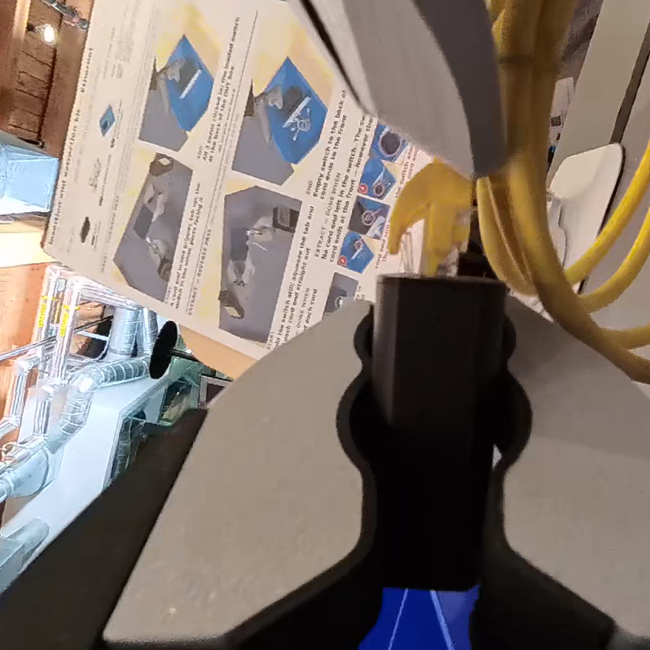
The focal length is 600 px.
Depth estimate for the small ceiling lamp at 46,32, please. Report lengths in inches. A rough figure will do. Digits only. 181
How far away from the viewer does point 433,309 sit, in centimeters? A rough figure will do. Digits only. 9
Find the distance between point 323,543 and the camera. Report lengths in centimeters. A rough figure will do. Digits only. 7
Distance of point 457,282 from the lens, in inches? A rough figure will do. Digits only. 3
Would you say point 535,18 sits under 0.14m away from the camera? yes
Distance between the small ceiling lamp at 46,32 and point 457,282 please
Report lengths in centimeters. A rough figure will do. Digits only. 521
